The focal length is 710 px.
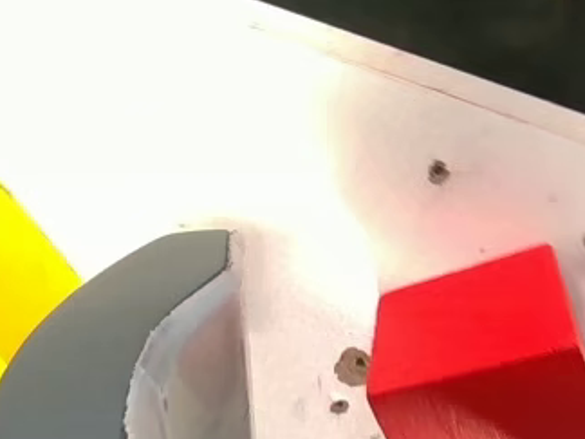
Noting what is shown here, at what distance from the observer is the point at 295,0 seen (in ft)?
0.485

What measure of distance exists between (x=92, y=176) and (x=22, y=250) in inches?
1.00

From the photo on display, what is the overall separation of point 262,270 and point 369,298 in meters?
0.027

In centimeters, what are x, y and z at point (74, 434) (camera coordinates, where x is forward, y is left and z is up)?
(7.4, 2.4, -2.4)

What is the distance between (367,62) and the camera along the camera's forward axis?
0.493 feet

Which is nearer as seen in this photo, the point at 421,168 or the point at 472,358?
the point at 472,358

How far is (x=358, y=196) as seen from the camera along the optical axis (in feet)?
0.534

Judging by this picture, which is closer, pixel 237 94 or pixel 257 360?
pixel 237 94

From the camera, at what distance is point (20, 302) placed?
162 mm

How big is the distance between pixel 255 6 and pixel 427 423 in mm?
90

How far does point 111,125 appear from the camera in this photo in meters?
0.165

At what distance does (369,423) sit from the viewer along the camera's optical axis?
18.9cm

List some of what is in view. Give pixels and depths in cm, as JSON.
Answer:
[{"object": "red cube", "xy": [495, 391], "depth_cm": 12.9}]

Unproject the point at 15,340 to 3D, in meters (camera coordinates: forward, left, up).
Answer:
(0.154, 0.063, -0.027)

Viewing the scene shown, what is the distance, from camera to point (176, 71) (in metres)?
0.157

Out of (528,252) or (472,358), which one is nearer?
(472,358)

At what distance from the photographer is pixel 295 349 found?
18.3cm

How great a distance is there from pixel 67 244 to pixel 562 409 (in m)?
0.123
